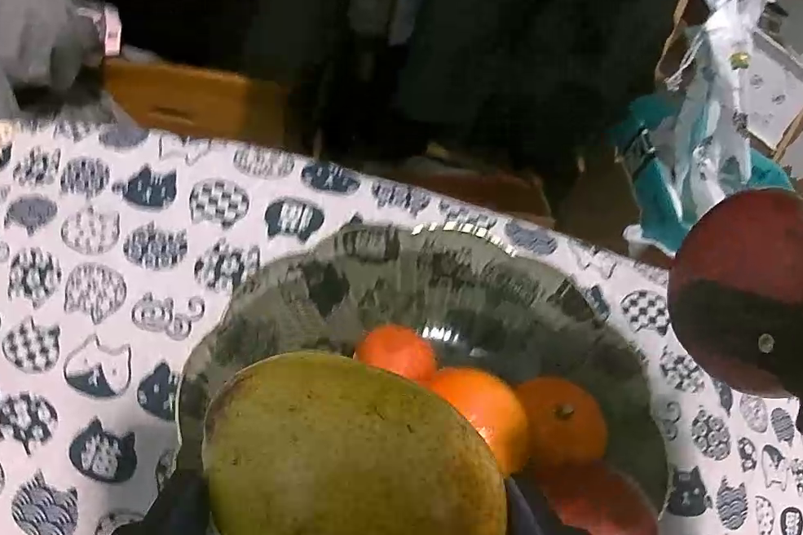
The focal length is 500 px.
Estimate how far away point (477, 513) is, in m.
0.091
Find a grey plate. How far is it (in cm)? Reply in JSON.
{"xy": [496, 311], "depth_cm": 30.6}
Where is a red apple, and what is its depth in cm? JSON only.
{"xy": [762, 244], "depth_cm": 10.6}
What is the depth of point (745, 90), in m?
0.363
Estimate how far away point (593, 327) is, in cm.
26.4
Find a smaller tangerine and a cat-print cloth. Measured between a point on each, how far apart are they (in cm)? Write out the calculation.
Smaller tangerine: at (391, 347), depth ≈ 24.7 cm
Cat-print cloth: at (6, 425), depth ≈ 23.4 cm
Offset in the image plane ≈ 22.0 cm
Depth offset = 24.7 - 23.4 = 1.3 cm
Straight-line distance = √(offset in the image plane² + depth offset²) = √(22.0² + 1.3²) = 22.0 cm
